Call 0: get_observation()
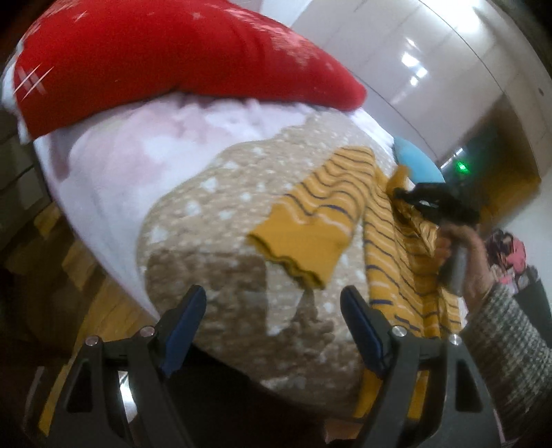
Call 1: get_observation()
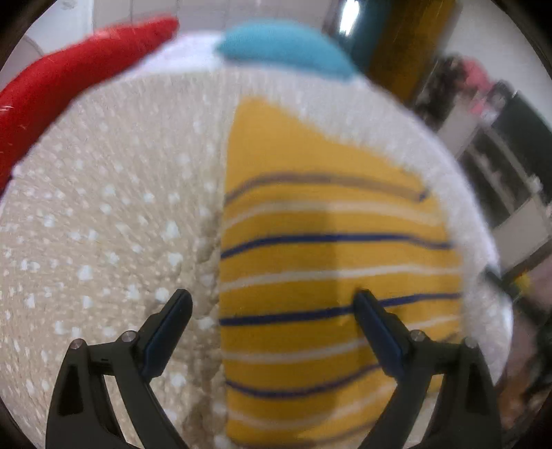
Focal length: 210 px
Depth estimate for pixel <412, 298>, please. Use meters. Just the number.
0.113
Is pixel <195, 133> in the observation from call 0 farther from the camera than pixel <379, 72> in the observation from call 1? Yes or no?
No
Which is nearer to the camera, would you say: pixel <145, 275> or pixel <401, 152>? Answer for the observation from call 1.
pixel <145, 275>
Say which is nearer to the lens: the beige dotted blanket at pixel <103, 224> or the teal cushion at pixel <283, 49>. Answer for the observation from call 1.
beige dotted blanket
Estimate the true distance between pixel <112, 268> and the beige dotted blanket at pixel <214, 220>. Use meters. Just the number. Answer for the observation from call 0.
0.148
